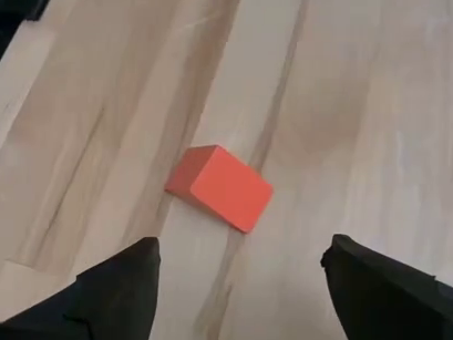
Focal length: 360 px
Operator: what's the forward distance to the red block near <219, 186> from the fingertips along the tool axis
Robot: 3.0in or so.
